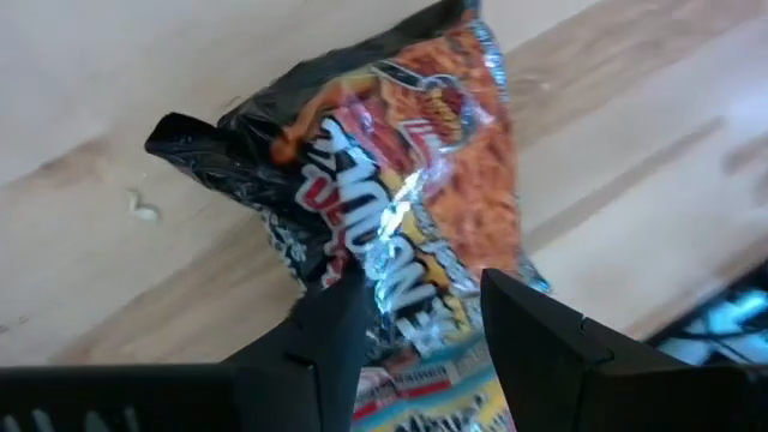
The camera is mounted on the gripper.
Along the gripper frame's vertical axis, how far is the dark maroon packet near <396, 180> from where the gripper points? 2.9 cm up
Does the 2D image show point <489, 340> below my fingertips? yes
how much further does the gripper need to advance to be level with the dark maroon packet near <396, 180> ~0.8 cm
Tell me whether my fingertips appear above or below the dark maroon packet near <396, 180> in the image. below
